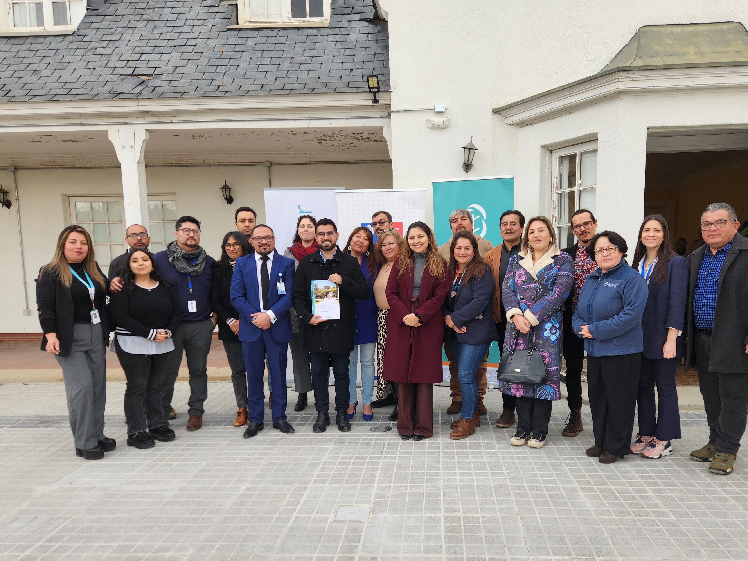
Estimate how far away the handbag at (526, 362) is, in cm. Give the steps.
Edges: (529, 333), (529, 383)
Real span across the view ≈ 35.0 cm
Span in pixels = 383 − 333 = 50 px
Focal length ≈ 580 px
Depth = focal length × real span / span in pixels = 580 × 35.0 / 50 = 406.0 cm
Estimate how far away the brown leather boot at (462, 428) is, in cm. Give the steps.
Edges: (450, 432), (474, 432)
Real span across the view ≈ 18.1 cm
Span in pixels = 474 − 450 = 24 px
Depth = focal length × real span / span in pixels = 580 × 18.1 / 24 = 437.4 cm
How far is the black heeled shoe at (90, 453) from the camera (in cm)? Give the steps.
Edges: (76, 454), (104, 452)
Real span across the view ≈ 20.3 cm
Span in pixels = √((104 − 76)² + (454 − 452)²) = 28 px
Depth = focal length × real span / span in pixels = 580 × 20.3 / 28 = 420.5 cm
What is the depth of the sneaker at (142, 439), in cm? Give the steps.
Edges: (126, 441), (154, 438)
Real span across the view ≈ 20.8 cm
Span in pixels = √((154 − 126)² + (441 − 438)²) = 28 px
Depth = focal length × real span / span in pixels = 580 × 20.8 / 28 = 430.9 cm
